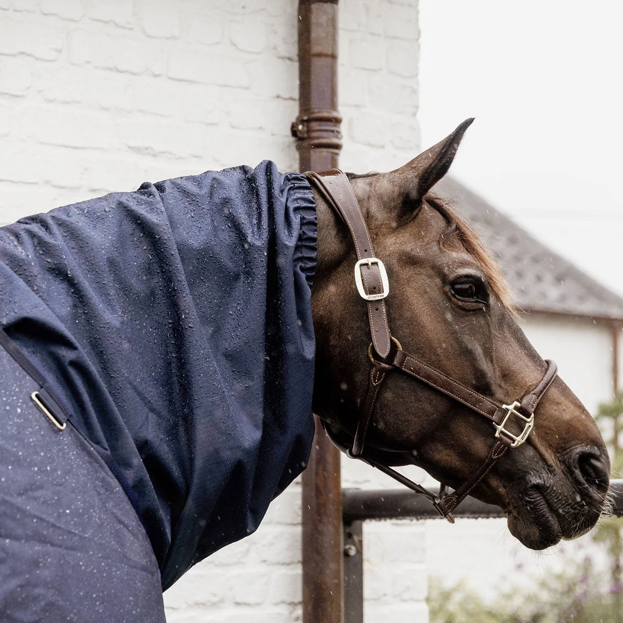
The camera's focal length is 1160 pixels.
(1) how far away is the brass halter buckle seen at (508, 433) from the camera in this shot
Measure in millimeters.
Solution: 1627 millimeters.
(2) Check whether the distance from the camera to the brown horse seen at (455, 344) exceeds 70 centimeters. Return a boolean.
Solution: True
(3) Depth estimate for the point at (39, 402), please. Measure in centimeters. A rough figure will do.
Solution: 128 centimeters.
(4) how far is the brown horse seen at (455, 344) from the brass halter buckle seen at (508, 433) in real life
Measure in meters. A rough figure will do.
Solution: 0.15 meters.
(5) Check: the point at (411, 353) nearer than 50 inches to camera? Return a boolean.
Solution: False
